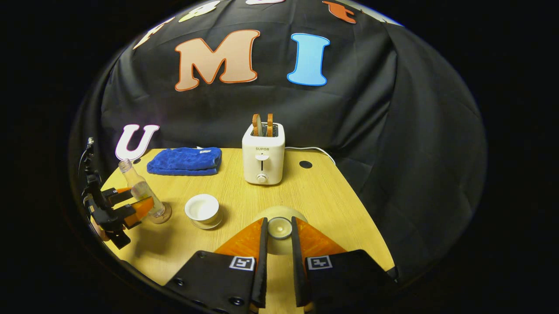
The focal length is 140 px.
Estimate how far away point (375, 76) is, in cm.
42.5
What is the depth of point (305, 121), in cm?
59.0
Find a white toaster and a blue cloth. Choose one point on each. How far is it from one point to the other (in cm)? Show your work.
White toaster: pixel (263, 147), depth ≈ 38.0 cm
Blue cloth: pixel (179, 162), depth ≈ 46.9 cm
Gap across the image ≈ 36.7 cm
Depth gap = 46.9 - 38.0 = 8.9 cm
Straight-line distance = √(gap across the image² + depth gap²) = √(36.7² + 8.9²) = 37.8 cm
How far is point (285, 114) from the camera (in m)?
0.58
